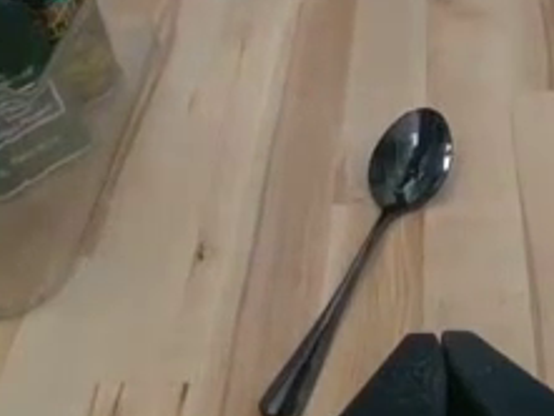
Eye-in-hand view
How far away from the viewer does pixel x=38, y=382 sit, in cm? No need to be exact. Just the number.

35

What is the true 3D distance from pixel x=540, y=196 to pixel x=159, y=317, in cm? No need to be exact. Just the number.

18

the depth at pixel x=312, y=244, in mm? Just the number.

373

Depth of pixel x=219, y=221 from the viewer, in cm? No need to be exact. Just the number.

39

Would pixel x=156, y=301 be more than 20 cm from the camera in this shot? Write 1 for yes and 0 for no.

1

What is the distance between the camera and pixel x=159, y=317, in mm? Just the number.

359

